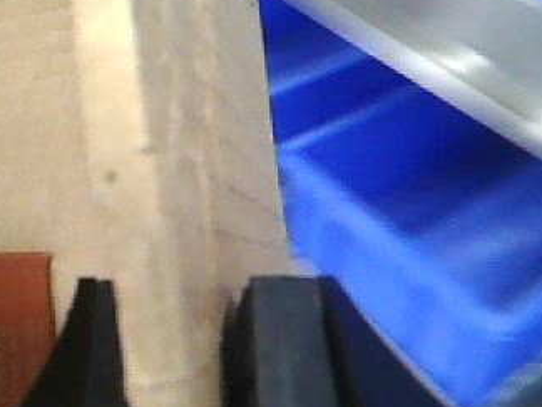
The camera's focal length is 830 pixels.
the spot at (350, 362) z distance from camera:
9.1 cm.
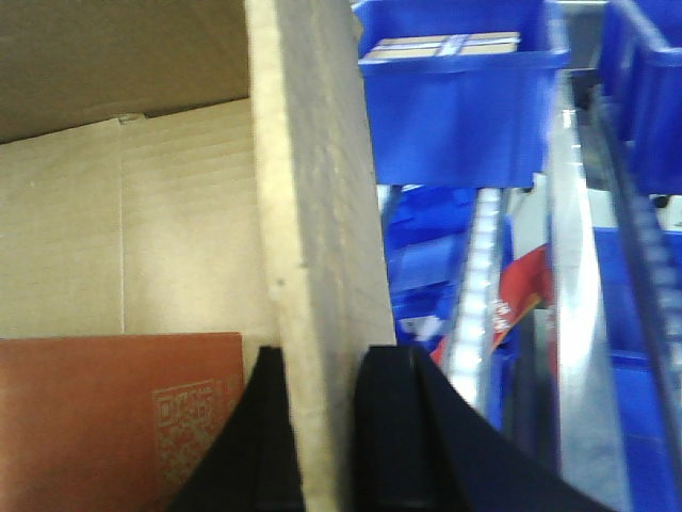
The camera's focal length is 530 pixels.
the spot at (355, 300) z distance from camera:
11.6 cm.
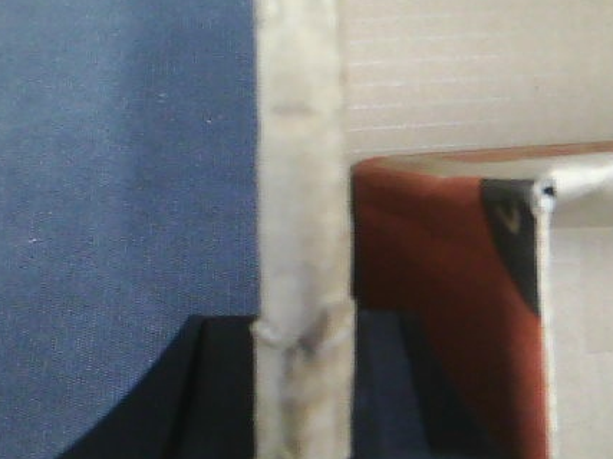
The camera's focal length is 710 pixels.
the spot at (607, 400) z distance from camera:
24.3 cm.
